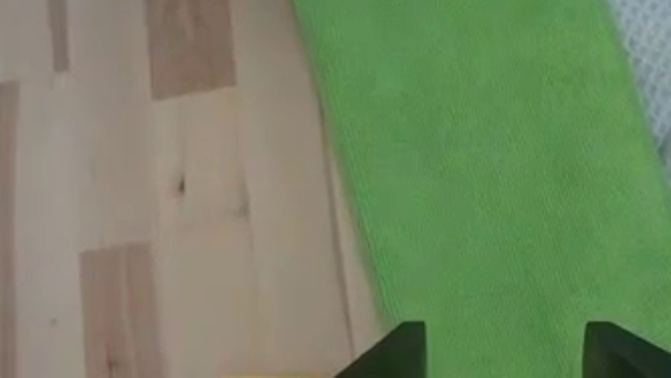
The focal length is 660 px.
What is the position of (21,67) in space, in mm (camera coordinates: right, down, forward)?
(-166, -64, 389)

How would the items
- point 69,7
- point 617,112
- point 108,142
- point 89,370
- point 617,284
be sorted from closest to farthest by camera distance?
point 617,284
point 617,112
point 89,370
point 108,142
point 69,7

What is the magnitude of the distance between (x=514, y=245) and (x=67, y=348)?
22.5 centimetres

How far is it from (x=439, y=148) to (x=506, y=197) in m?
0.040

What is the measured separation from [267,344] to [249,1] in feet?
0.597

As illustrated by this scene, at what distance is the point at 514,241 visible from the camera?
28.3 cm

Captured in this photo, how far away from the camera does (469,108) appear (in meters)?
0.311

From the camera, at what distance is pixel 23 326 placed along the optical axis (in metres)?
0.351

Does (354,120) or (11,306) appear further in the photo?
(11,306)

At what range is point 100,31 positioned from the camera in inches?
15.12

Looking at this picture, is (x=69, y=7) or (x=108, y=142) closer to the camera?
(x=108, y=142)

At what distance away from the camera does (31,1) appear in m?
0.398

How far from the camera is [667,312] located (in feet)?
0.828

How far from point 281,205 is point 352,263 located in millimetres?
47

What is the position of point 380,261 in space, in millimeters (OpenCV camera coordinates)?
(22, 34, 301)

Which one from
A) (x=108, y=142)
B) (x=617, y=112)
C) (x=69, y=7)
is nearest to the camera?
(x=617, y=112)

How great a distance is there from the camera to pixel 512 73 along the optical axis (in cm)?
30.8

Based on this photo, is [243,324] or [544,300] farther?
[243,324]

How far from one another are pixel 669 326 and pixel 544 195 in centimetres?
7.8

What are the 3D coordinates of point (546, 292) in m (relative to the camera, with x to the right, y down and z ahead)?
(0.091, 0.044, 0.270)

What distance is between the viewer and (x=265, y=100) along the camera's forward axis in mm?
353

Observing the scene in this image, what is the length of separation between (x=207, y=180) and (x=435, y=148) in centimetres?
11.9

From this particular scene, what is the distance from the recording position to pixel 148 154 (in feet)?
1.180
